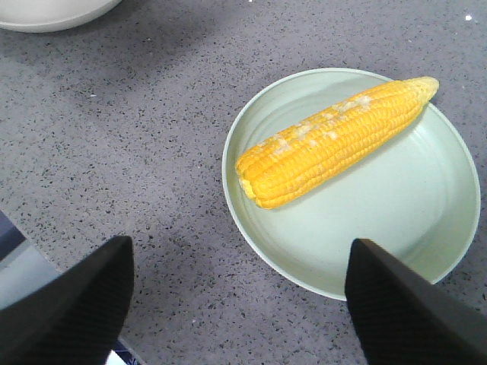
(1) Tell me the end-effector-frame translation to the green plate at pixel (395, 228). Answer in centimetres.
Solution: 11.6 centimeters to the right; 7.4 centimeters down; 15.0 centimeters forward.
